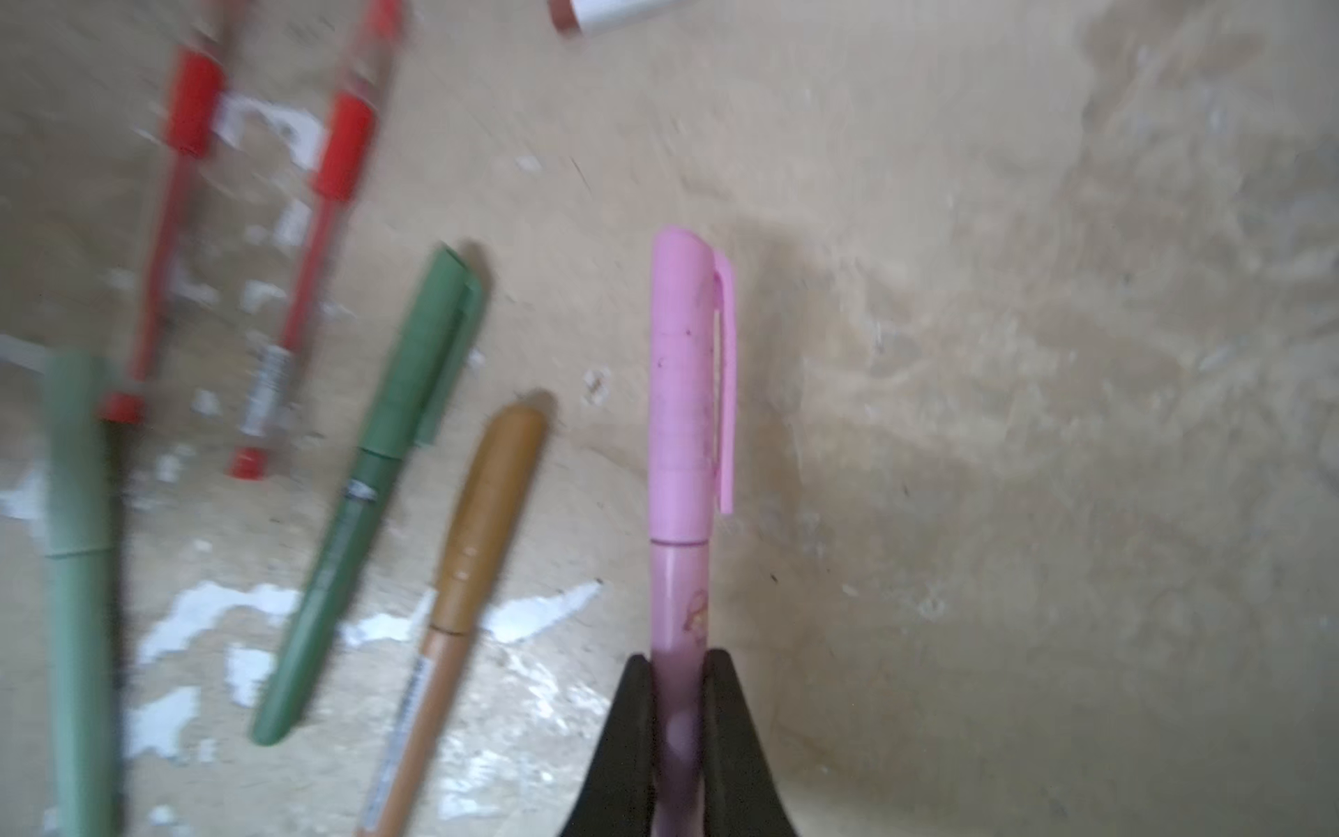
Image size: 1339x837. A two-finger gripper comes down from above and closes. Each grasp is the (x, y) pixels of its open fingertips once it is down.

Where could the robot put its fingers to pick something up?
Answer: [[330, 468], [427, 511]]

